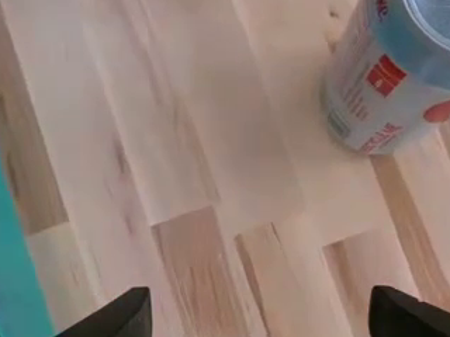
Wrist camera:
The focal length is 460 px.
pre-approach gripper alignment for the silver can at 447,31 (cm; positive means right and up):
[+6.1, +6.3]
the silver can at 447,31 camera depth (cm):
14.4
